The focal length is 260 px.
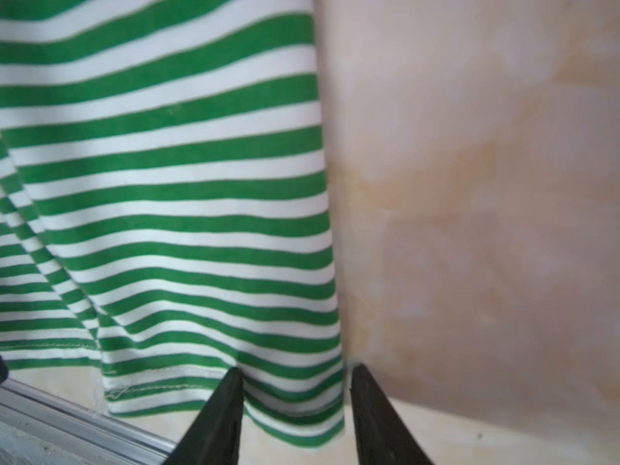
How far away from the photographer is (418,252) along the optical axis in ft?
0.229

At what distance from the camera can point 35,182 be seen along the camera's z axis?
7.2cm

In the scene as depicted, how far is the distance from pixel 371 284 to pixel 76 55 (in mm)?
95

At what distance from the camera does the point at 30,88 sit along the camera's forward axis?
0.208 feet

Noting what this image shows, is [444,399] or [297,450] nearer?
[444,399]

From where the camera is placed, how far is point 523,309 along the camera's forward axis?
0.070 meters

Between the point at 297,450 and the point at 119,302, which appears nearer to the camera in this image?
the point at 119,302

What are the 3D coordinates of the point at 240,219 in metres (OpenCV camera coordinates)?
(-0.020, -0.003, 0.071)

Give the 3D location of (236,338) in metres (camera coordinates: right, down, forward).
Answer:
(-0.025, 0.034, 0.088)

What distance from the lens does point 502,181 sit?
0.194ft

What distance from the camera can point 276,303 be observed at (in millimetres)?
80

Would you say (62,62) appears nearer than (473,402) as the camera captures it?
Yes

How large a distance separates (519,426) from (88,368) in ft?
0.660

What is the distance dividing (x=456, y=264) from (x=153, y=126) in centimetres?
8.4

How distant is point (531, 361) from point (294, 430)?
0.255 ft

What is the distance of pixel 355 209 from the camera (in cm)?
6.9

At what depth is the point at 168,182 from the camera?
70 mm

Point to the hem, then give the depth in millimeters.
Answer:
(288, 402), 91 millimeters
